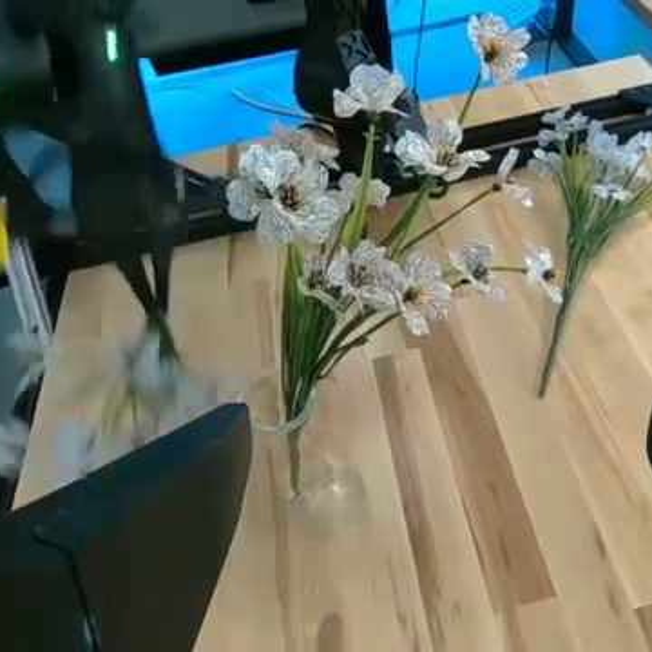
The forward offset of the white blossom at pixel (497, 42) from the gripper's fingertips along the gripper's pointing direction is 6.5 inches.
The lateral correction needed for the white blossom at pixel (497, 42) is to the right.
